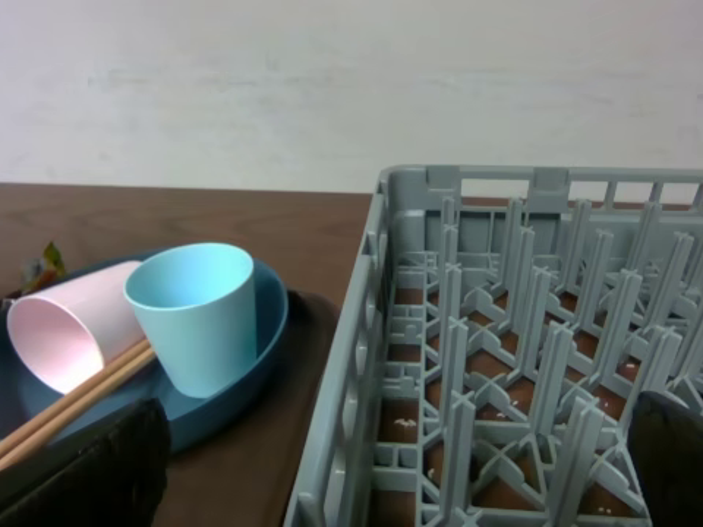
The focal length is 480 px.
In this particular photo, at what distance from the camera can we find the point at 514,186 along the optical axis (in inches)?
22.75

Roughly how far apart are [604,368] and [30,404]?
0.368 meters

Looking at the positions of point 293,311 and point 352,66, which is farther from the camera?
point 352,66

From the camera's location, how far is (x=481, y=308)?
1.155ft

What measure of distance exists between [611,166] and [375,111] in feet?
0.957

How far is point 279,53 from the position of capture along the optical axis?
55.2cm

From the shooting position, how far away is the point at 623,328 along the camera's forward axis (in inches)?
10.95

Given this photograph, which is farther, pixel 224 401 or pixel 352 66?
pixel 352 66

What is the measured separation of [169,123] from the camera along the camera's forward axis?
0.621 metres

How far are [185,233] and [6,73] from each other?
12.98 inches

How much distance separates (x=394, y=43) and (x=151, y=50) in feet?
0.947

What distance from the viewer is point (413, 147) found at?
1.901 feet

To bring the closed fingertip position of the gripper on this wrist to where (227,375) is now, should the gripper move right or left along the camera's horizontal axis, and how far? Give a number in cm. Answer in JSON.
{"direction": "left", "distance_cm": 8.3}

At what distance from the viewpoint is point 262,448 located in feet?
0.955

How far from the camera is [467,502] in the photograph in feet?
0.785

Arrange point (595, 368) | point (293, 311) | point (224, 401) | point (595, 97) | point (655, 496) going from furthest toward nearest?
1. point (595, 97)
2. point (293, 311)
3. point (595, 368)
4. point (224, 401)
5. point (655, 496)

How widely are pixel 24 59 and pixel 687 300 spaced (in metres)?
0.760

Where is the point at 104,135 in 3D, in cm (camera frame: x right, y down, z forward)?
(-32.2, -16.8, 64.6)

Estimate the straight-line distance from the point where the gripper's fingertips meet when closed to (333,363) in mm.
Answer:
74

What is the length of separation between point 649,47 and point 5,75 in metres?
0.767

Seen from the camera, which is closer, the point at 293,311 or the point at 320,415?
the point at 320,415

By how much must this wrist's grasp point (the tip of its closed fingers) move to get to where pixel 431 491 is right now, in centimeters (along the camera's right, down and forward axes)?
(3.5, 8.4, 15.0)

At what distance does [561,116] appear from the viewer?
530 mm

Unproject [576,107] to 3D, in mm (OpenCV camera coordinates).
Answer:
(258, -179, 523)

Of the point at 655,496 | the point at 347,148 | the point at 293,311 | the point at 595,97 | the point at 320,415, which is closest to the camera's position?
the point at 655,496

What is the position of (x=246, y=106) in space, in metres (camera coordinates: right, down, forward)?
(-0.127, -0.193, 0.591)

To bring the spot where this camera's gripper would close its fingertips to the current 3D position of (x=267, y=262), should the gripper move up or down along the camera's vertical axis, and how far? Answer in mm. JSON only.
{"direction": "up", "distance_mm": 35}
